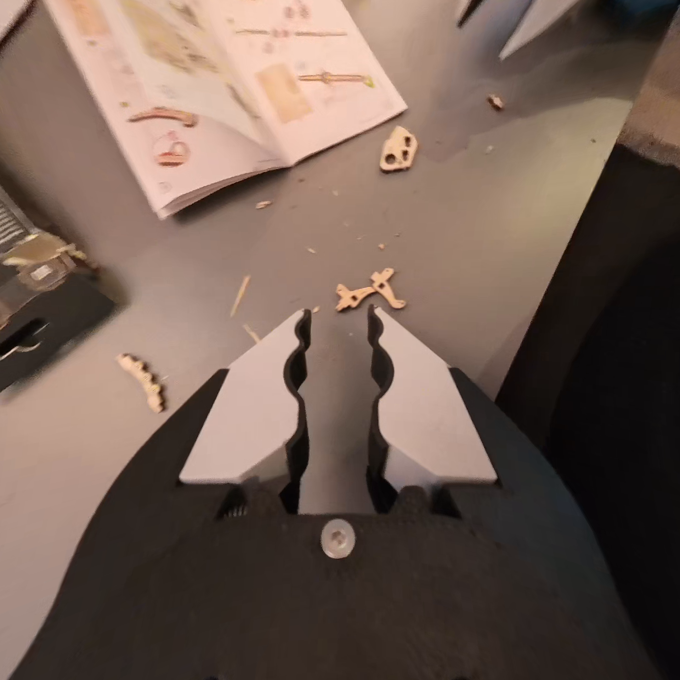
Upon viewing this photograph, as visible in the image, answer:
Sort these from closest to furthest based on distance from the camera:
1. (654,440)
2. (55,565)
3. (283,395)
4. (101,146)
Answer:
(283,395) < (654,440) < (55,565) < (101,146)

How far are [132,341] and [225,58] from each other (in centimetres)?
18.8

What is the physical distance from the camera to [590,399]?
164 mm

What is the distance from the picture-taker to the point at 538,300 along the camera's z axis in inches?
7.22

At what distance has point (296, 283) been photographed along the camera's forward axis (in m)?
0.18

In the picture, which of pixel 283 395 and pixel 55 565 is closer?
pixel 283 395

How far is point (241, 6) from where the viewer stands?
194mm

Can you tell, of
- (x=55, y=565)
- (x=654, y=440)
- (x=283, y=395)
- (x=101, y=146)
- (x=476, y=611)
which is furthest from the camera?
(x=101, y=146)

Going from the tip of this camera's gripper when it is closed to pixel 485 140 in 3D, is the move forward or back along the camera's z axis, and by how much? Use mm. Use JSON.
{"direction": "forward", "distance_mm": 42}

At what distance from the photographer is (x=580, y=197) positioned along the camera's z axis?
191 mm

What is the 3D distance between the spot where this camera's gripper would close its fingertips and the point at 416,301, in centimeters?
5.7

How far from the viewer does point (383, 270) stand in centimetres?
17.8

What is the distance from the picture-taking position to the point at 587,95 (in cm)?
19.9

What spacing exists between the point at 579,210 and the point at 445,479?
0.22m

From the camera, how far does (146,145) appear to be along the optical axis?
165 mm

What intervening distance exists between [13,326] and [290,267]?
14.9cm

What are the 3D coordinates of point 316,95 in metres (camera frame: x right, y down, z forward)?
(-0.016, -0.163, 0.191)

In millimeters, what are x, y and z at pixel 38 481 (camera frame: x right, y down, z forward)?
(-172, 81, 163)

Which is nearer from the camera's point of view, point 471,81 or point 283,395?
point 283,395

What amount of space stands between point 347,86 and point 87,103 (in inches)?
6.72

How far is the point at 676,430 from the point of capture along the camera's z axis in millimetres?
130

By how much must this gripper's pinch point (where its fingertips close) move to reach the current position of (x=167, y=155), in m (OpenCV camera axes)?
(-0.100, -0.091, 0.014)

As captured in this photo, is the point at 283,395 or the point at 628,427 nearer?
the point at 283,395

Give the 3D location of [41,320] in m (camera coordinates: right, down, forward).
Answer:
(-0.164, -0.011, 0.156)

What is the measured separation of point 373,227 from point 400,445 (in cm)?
15.2

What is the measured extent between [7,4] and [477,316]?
367mm

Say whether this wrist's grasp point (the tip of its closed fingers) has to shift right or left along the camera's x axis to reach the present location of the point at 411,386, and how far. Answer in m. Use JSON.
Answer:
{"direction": "right", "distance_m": 0.021}
